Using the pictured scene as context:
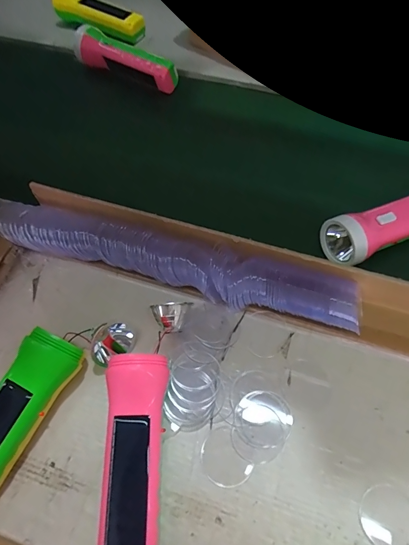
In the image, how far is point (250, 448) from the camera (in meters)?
0.289

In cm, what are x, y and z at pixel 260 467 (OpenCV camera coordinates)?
(4.5, 15.8, 28.2)

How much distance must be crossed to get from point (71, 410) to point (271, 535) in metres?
0.189

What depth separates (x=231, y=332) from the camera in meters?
0.331

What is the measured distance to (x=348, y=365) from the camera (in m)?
0.315

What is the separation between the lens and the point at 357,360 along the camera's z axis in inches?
12.47

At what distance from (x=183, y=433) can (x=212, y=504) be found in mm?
56

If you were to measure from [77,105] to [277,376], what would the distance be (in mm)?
695

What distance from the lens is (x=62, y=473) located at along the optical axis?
11.13 inches

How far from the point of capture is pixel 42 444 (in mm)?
292

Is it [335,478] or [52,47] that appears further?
[52,47]

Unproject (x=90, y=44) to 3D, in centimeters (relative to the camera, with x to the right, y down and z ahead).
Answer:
(-17.7, -35.4, 53.9)

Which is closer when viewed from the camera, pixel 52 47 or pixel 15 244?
pixel 15 244

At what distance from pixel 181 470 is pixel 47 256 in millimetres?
250

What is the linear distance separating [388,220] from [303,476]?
25.5cm

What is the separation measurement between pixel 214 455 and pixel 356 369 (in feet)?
0.481

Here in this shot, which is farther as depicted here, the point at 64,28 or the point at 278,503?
the point at 64,28

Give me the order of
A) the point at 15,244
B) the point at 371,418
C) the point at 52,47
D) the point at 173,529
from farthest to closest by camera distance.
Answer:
the point at 52,47 → the point at 15,244 → the point at 371,418 → the point at 173,529

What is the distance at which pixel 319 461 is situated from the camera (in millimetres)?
282

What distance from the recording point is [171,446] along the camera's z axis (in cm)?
28.9

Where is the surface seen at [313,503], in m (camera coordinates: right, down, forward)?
(0.084, 0.179, 0.270)

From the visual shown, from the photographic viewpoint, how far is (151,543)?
0.779 feet

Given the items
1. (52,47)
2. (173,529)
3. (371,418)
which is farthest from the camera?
(52,47)
